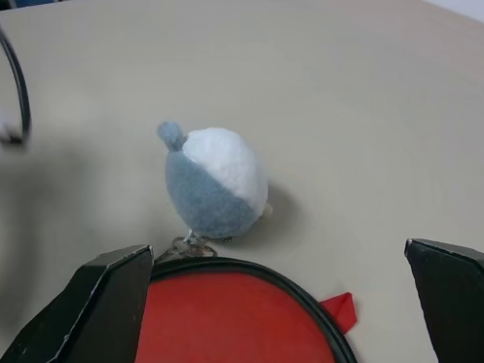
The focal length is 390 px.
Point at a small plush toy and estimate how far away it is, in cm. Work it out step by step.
Pixel: (216, 180)
Edges: (207, 128), (226, 238)
Span in the image = √((226 − 207)² + (238 − 128)²) = 112 px
Physical span ≈ 7.6 cm
Depth = focal length × physical span ÷ span in the image = 390 × 7.6 ÷ 112 = 26.5 cm
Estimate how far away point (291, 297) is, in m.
0.238
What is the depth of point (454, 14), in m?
0.632
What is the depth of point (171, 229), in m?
0.290
